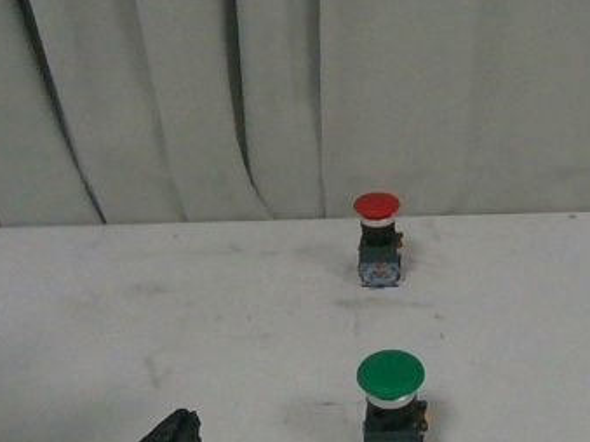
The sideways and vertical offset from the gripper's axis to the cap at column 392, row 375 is 1.3cm to the left and 18.1cm down.
